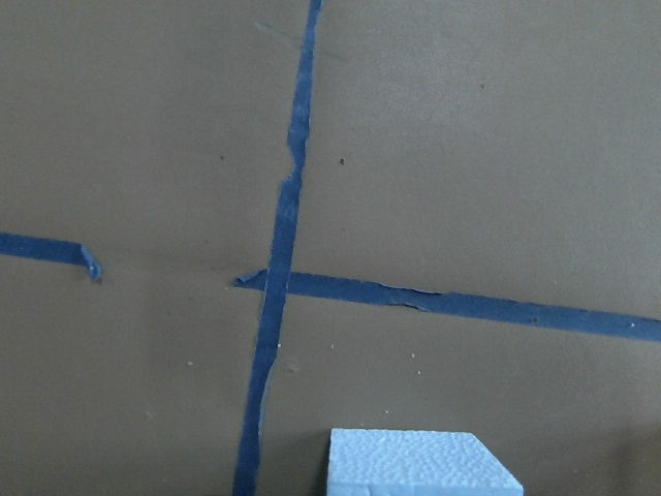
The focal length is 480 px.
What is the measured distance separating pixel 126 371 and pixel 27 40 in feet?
0.54

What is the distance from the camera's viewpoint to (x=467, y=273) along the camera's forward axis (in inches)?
8.26

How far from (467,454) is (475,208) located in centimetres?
10.2

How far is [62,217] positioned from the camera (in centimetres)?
21.6

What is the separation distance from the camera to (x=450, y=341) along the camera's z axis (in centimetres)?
20.7

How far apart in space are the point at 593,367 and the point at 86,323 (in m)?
0.22

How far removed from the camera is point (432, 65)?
22.1 centimetres

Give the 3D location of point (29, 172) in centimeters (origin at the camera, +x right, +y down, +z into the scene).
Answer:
(-13.9, -3.4, 21.9)

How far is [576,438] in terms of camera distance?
20.1cm

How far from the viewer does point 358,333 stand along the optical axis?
0.682 feet

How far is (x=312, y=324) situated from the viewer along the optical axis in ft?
0.69

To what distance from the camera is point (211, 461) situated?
0.20 m

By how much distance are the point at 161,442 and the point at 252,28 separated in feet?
0.63

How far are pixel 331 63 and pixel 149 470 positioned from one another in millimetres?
197

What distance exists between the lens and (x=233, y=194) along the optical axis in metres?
0.22

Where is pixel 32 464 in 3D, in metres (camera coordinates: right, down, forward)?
(-0.129, 0.094, 0.204)

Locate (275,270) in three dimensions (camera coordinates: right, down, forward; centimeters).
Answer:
(-2.5, 1.1, 21.2)

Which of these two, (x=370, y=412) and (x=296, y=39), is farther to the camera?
(x=296, y=39)
